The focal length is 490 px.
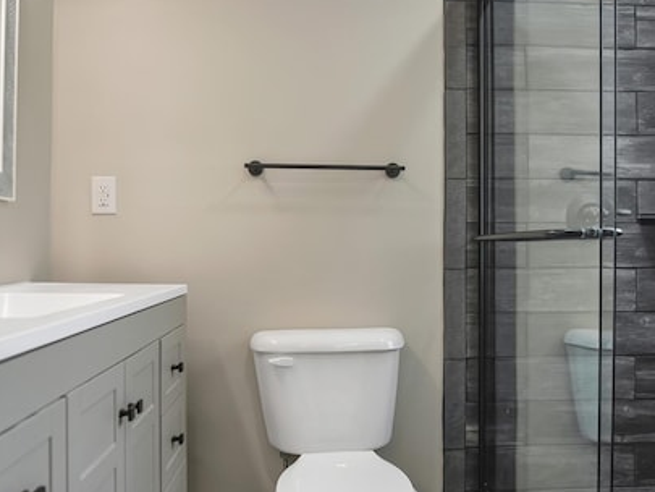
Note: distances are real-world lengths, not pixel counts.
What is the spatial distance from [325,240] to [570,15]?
0.98 meters

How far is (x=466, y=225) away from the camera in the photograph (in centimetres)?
181

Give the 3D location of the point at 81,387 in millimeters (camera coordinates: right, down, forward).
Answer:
(-440, 255, 866)

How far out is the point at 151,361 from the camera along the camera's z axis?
1239 millimetres

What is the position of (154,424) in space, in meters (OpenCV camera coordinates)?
(-0.45, 0.46, 1.24)

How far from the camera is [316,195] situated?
1792mm

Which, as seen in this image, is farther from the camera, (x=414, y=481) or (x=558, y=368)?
(x=414, y=481)

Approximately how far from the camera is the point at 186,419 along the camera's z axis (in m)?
1.71

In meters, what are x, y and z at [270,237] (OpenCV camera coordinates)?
(-0.20, -0.03, 1.78)

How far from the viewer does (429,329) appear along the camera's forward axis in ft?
5.86

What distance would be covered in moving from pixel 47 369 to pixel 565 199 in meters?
1.22

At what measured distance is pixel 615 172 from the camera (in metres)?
1.09

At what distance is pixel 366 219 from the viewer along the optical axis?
5.89ft

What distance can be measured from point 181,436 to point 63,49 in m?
1.40

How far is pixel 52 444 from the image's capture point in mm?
763

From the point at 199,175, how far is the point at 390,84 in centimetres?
76

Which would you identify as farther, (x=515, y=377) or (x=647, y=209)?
(x=647, y=209)

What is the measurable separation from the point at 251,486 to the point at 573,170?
1470 mm

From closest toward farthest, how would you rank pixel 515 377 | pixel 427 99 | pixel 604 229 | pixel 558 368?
pixel 604 229
pixel 558 368
pixel 515 377
pixel 427 99

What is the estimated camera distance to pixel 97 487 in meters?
0.92

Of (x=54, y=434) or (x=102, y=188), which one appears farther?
(x=102, y=188)

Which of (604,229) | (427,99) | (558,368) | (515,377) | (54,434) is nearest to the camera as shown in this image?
(54,434)

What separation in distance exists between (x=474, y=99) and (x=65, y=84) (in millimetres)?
1465
